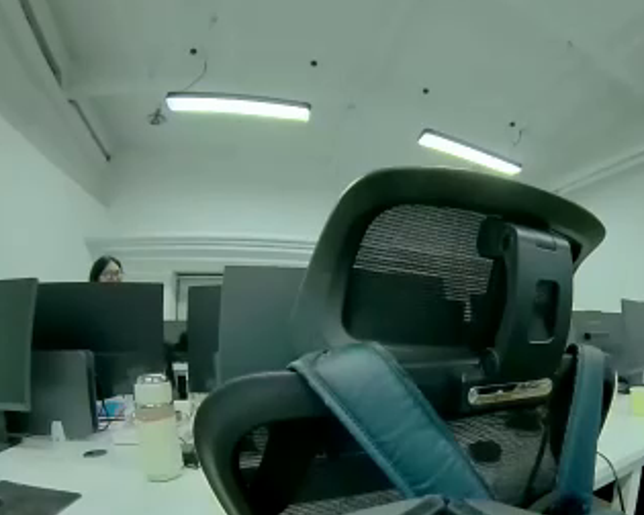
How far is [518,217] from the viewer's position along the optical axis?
0.22 metres

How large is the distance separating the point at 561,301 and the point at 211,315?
104.0 centimetres

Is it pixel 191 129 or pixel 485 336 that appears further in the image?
pixel 191 129

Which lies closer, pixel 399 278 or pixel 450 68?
pixel 399 278

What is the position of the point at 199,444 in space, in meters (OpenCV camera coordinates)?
(-0.108, 0.139, 0.227)

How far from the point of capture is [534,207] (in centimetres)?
21.3

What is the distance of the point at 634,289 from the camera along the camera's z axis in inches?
71.90

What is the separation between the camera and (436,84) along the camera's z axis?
268.3cm

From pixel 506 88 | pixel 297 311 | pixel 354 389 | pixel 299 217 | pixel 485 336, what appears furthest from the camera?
pixel 299 217

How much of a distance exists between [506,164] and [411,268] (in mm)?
3047

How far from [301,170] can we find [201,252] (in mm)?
1472

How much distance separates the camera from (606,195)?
2.32m

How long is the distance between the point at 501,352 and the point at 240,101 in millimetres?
2761

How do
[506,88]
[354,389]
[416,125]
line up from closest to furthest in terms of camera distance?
[354,389] < [506,88] < [416,125]

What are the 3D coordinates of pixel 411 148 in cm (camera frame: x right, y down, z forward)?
(94.1, -127.9, 351.1)

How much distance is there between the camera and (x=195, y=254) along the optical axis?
12.773 ft

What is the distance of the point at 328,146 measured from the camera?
364.8cm

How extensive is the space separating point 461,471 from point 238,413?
0.567ft

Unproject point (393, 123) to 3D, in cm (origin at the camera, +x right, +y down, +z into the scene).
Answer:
(65.9, -141.7, 324.0)

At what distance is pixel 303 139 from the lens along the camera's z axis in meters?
3.59

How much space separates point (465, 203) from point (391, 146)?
11.737ft

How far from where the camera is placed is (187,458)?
0.62m
